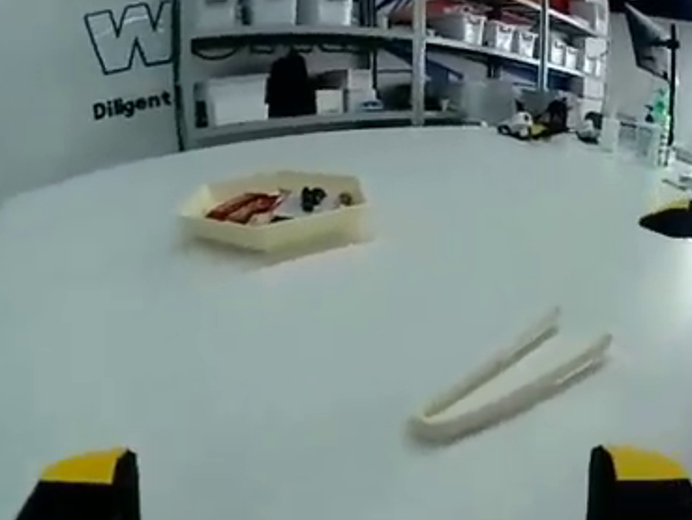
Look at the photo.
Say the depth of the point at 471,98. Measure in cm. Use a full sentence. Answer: The camera sees the point at 471,98 at a depth of 253.9cm.
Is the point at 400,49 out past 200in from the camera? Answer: no
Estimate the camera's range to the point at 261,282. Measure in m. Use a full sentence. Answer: Measured from the camera, the point at 261,282 is 0.316m away.
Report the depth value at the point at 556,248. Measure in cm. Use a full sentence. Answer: From the viewpoint of this photo, the point at 556,248 is 37.0cm away.
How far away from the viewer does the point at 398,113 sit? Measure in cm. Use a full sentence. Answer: The camera is separated from the point at 398,113 by 239.0cm.
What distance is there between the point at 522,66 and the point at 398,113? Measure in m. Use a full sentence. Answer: The segment joining the point at 522,66 and the point at 398,113 has a length of 1.681m.
